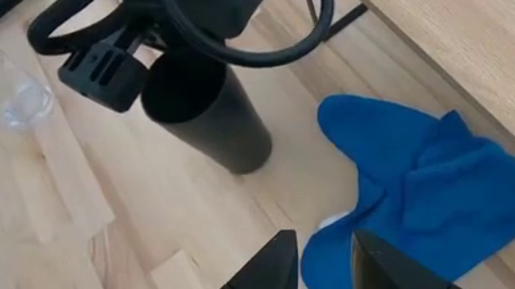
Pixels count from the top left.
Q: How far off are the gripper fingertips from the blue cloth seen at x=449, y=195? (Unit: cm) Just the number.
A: 28.5
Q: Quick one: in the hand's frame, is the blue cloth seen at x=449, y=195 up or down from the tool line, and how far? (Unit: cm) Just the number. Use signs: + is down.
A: 9.1
